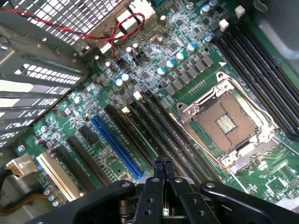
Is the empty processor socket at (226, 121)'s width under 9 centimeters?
Yes.
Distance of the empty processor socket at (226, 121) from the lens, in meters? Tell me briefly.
The empty processor socket at (226, 121) lies at roughly 0.207 meters from the camera.
